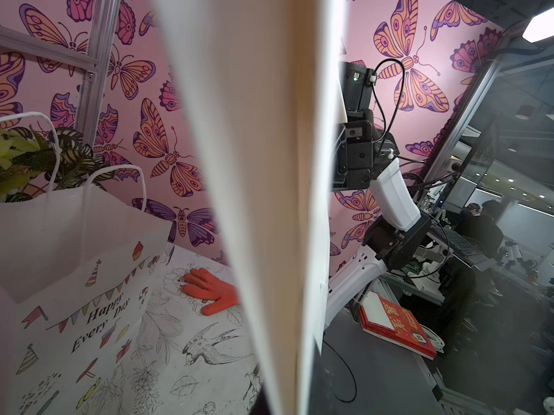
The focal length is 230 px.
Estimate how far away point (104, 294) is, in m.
0.289
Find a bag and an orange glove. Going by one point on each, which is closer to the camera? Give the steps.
Bag: at (68, 249), depth ≈ 35.7 cm
Orange glove: at (204, 287), depth ≈ 63.4 cm
Compare the depths: 35.7 < 63.4
Closer to the camera: bag
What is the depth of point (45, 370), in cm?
24.0
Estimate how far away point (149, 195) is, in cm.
75.0
